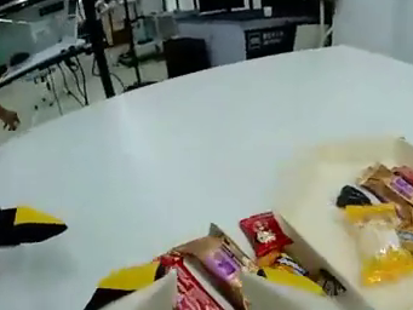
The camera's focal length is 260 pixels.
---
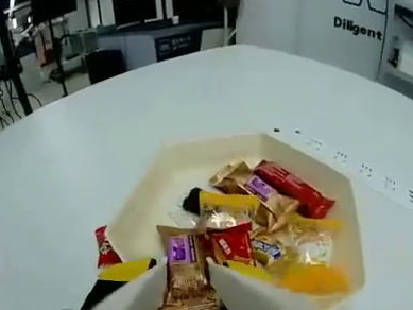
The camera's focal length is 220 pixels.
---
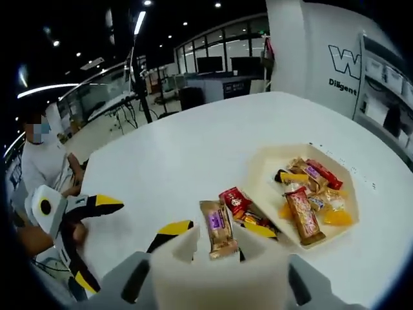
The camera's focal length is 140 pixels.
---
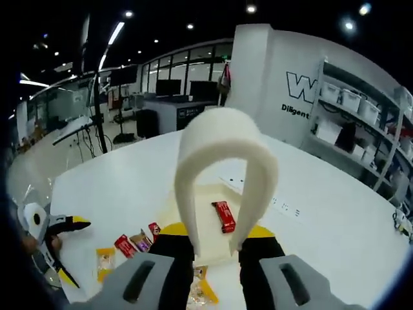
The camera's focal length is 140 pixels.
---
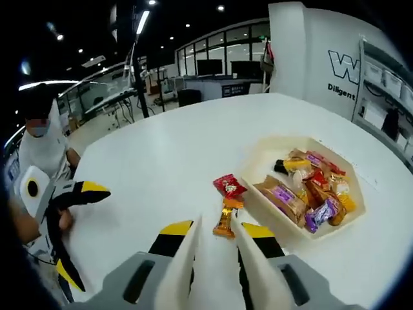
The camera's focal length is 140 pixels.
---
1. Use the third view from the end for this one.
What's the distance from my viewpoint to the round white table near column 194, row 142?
343 mm.
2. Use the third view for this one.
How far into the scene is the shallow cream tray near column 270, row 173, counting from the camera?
228 mm.
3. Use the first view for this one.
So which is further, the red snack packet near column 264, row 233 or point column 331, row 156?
Point column 331, row 156.
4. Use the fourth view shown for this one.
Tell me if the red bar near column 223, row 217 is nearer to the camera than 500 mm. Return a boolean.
True
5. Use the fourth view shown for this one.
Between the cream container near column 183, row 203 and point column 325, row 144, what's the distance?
2024 mm.
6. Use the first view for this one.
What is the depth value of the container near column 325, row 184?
237 mm.
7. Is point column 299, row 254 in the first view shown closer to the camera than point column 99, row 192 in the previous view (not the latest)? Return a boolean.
True
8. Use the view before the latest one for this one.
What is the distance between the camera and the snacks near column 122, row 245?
182 mm.
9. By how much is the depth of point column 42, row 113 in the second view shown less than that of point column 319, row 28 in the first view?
1641 mm.
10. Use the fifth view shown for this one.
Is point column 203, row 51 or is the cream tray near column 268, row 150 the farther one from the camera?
Point column 203, row 51.
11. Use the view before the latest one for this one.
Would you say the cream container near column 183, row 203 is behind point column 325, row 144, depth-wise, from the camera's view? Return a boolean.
False
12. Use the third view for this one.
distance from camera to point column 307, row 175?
189 mm.
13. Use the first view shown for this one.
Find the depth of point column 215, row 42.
2217 mm.
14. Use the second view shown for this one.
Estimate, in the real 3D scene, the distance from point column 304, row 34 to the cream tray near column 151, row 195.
2494 mm.
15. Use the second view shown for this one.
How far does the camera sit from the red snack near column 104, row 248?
162 mm.
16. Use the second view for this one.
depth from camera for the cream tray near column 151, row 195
204 mm.
